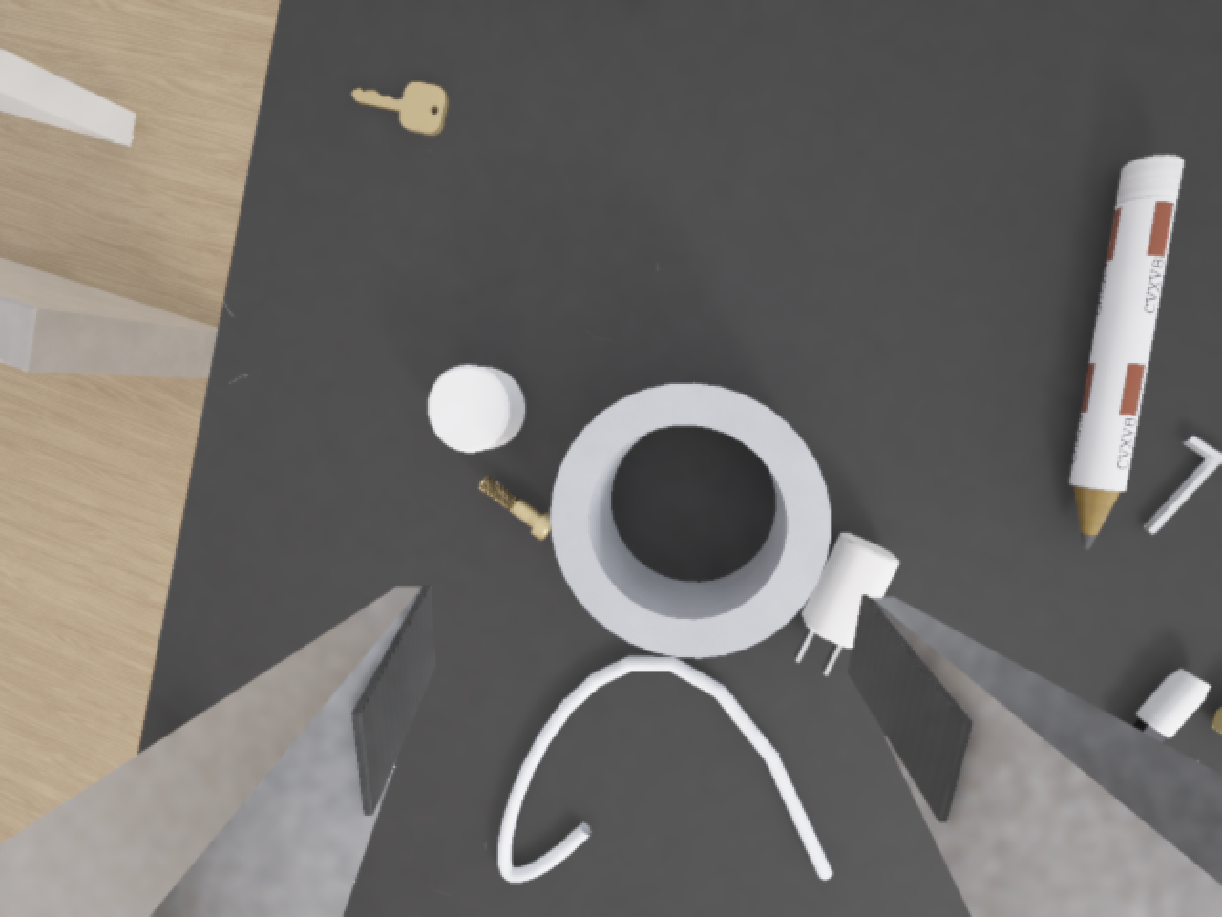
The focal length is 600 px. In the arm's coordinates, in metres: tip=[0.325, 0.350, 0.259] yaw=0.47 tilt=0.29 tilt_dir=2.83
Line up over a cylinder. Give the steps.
Cylinder: pixel (476, 407)
Where the gripper would land: (691, 492)
Offset right in the picture: about -0.095 m
Offset up in the picture: about 0.037 m
Picture right, in the arm's axes = (cos(yaw), sin(yaw)) = (cos(0.47), sin(0.47)) = (0.892, 0.453)
Picture up, in the arm's axes = (-sin(yaw), cos(yaw)) = (-0.453, 0.892)
Move = offset right * picture right + offset up * picture up = -0.095 * (0.892, 0.453) + 0.037 * (-0.453, 0.892) = (-0.102, -0.010) m
Goal = tip + move = (0.325, 0.350) + (-0.102, -0.010) = (0.223, 0.340) m
Length of the move = sqrt((-0.102)^2 + (-0.010)^2) = 0.102 m
Lined up already (within 0.02 m)? 0.102 >= 0.02, so no
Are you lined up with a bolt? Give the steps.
Bolt: pixel (518, 507)
Where the gripper would land: (691, 492)
Offset right in the picture: about -0.080 m
Offset up in the picture: about -0.010 m
Picture right, in the arm's axes = (cos(yaw), sin(yaw)) = (cos(0.47), sin(0.47)) = (0.892, 0.453)
Picture up, in the arm's axes = (-sin(yaw), cos(yaw)) = (-0.453, 0.892)
Move = offset right * picture right + offset up * picture up = -0.080 * (0.892, 0.453) + (-0.010) * (-0.453, 0.892) = (-0.067, -0.045) m
Goal = tip + move = (0.325, 0.350) + (-0.067, -0.045) = (0.258, 0.305) m
Length of the move = sqrt((-0.067)^2 + (-0.045)^2) = 0.081 m
Lined up (within 0.02 m)? 0.081 >= 0.02, so no
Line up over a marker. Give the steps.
Marker: pixel (1123, 337)
Where the gripper would land: (691, 492)
Offset right in the picture: about 0.159 m
Offset up in the picture: about 0.071 m
Picture right, in the arm's axes = (cos(yaw), sin(yaw)) = (cos(0.47), sin(0.47)) = (0.892, 0.453)
Picture up, in the arm's axes = (-sin(yaw), cos(yaw)) = (-0.453, 0.892)
Move = offset right * picture right + offset up * picture up = 0.159 * (0.892, 0.453) + 0.071 * (-0.453, 0.892) = (0.110, 0.135) m
Goal = tip + move = (0.325, 0.350) + (0.110, 0.135) = (0.435, 0.485) m
Length of the move = sqrt(0.110^2 + 0.135^2) = 0.174 m
Lined up already (within 0.02 m)? 0.174 >= 0.02, so no
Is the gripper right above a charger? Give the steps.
Charger: pixel (842, 593)
Where the gripper would land: (691, 492)
Offset right in the picture: about 0.065 m
Offset up in the picture: about -0.034 m
Picture right, in the arm's axes = (cos(yaw), sin(yaw)) = (cos(0.47), sin(0.47)) = (0.892, 0.453)
Picture up, in the arm's axes = (-sin(yaw), cos(yaw)) = (-0.453, 0.892)
Move = offset right * picture right + offset up * picture up = 0.065 * (0.892, 0.453) + (-0.034) * (-0.453, 0.892) = (0.073, -0.001) m
Goal = tip + move = (0.325, 0.350) + (0.073, -0.001) = (0.398, 0.349) m
Length of the move = sqrt(0.073^2 + (-0.001)^2) = 0.073 m
Lined up (within 0.02 m)? 0.073 >= 0.02, so no
